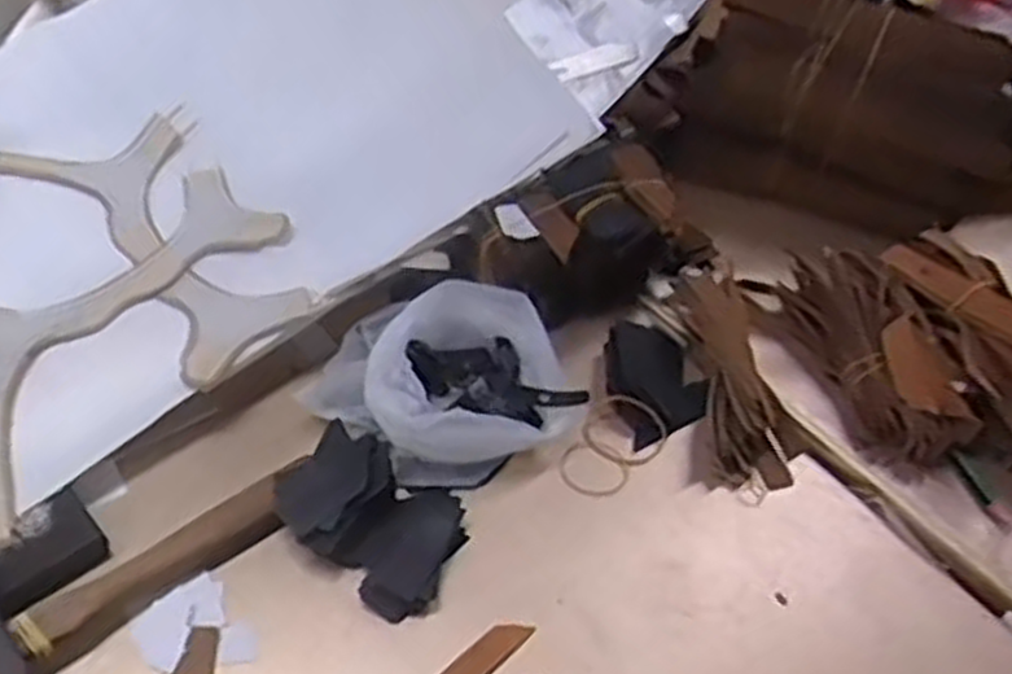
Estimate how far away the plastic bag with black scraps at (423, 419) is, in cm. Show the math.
Edges: (318, 418), (525, 294)
Real size ≈ 14.5 cm
Apparent size = sqrt((525 - 318)^2 + (418 - 294)^2) = 241 px
Focal length ≈ 1030 px
Depth = focal length * real size / apparent size = 1030 * 14.5 / 241 = 62.0 cm
